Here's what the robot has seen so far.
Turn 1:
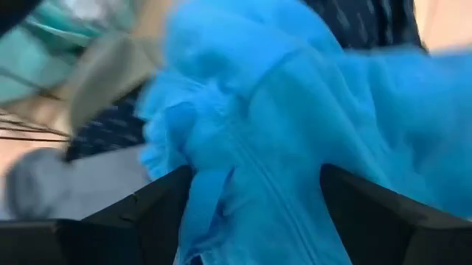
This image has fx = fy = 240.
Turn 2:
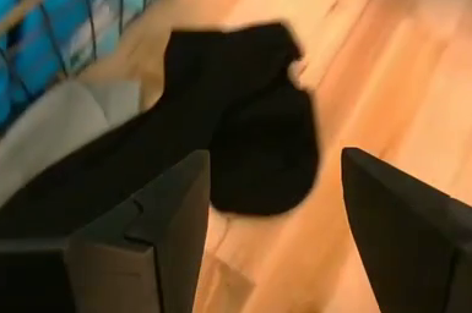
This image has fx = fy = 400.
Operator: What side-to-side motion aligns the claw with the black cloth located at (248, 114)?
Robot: Left 0.8 centimetres.
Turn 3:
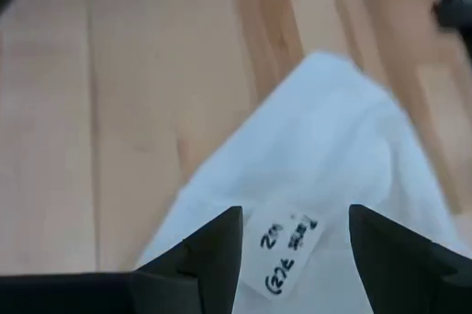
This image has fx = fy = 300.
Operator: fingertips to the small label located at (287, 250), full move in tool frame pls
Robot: Left 0.3 centimetres / down 3.6 centimetres / forward 3.2 centimetres.
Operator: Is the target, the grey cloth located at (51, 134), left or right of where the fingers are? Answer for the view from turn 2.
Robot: Left.
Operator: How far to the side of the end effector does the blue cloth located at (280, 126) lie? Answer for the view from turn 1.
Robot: Right 0.8 centimetres.
